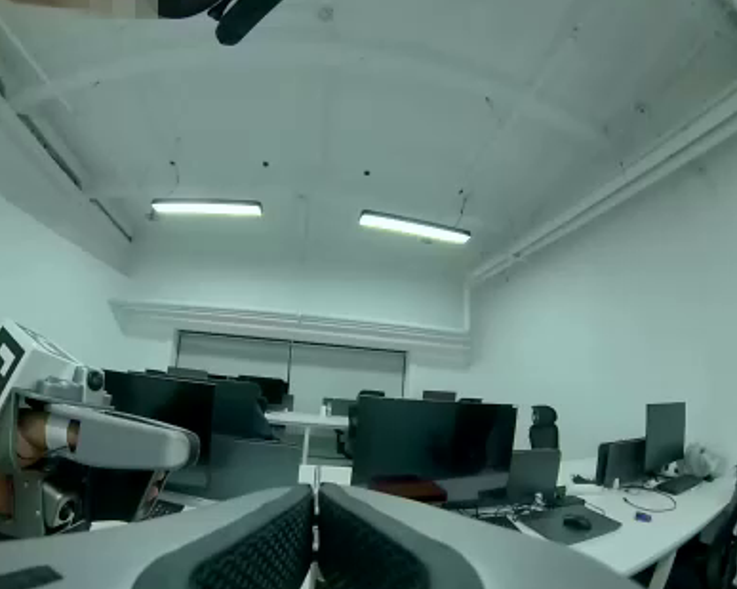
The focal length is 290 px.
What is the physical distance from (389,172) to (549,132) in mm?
1625

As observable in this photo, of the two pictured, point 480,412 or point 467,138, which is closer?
point 480,412

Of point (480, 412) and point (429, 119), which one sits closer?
point (480, 412)

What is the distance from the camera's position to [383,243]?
4.36 meters

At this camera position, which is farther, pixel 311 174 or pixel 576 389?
pixel 311 174

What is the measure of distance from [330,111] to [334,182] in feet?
3.12

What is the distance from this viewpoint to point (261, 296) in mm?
3876

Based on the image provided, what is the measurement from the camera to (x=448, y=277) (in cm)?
454.5

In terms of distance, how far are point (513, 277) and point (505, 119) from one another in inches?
85.75

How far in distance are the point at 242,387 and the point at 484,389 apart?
389.8cm

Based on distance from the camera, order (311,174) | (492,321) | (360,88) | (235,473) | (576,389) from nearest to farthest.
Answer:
1. (235,473)
2. (360,88)
3. (576,389)
4. (311,174)
5. (492,321)

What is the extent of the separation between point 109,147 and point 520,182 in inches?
177.96

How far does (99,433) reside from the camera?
0.391ft

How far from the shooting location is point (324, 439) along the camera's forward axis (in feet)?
11.45

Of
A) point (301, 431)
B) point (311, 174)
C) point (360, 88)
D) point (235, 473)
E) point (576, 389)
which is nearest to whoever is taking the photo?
point (235, 473)

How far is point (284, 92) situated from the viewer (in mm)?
2179

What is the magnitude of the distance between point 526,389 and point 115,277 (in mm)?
5853

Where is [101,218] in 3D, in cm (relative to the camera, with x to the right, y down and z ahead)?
(-357.3, -122.3, 292.8)

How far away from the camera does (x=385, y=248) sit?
4.44 meters

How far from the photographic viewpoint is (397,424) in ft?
2.81

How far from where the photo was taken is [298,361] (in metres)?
4.13

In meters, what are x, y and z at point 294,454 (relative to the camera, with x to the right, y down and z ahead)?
(-0.260, 0.585, 0.917)

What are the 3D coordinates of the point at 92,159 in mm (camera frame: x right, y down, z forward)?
(-3101, -1768, 2338)
